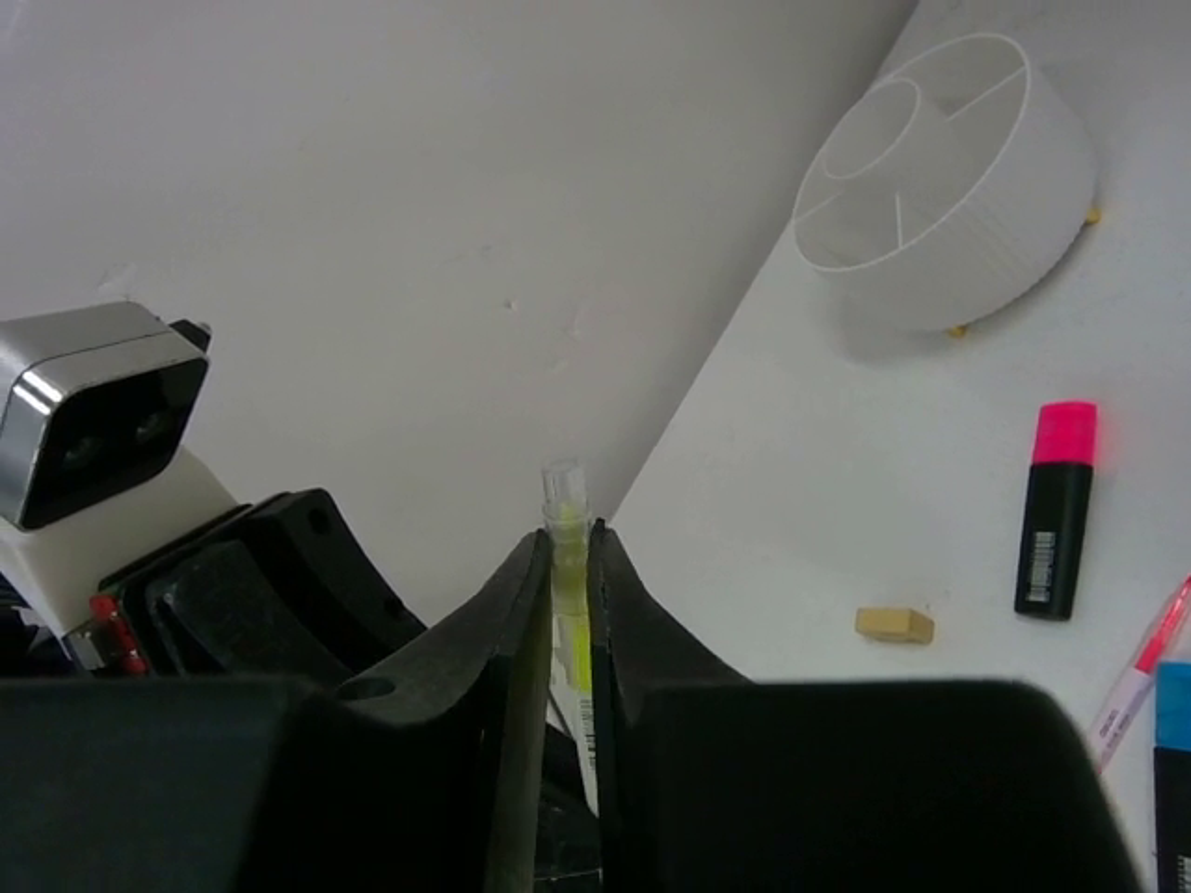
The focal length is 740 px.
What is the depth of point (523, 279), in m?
0.620
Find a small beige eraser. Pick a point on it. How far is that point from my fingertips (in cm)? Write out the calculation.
Where the fingertips would meet: at (573, 546), depth ≈ 14.9 cm
Small beige eraser: at (886, 624), depth ≈ 37.6 cm
Ahead = object depth − fingertip depth = 37.6 − 14.9 = 22.7 cm
Right of the fingertips ≈ 15.3 cm
Down from the fingertips ≈ 6.9 cm
Total distance = √(ahead² + right² + down²) = √(22.7² + 15.3² + 6.9²) = 28.2 cm
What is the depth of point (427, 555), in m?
0.668
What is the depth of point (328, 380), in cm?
59.5
